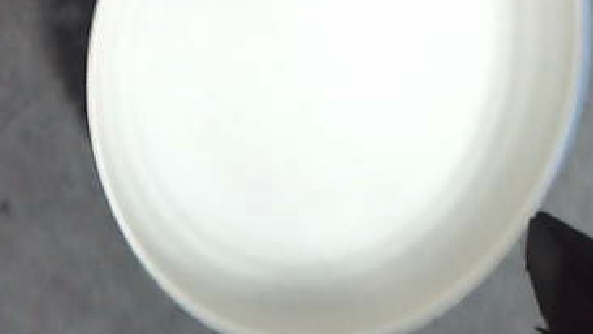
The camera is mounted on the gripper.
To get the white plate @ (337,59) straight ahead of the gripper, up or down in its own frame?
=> down
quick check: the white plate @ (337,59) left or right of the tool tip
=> right
